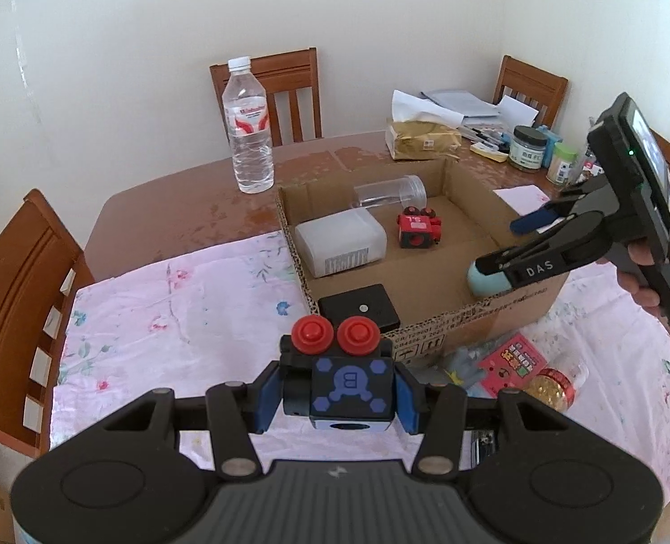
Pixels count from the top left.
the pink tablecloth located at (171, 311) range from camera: 35 cm
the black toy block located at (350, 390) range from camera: 13 cm
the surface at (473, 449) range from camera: 22 cm
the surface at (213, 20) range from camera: 86 cm
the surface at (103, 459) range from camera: 5 cm
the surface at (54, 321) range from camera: 39 cm
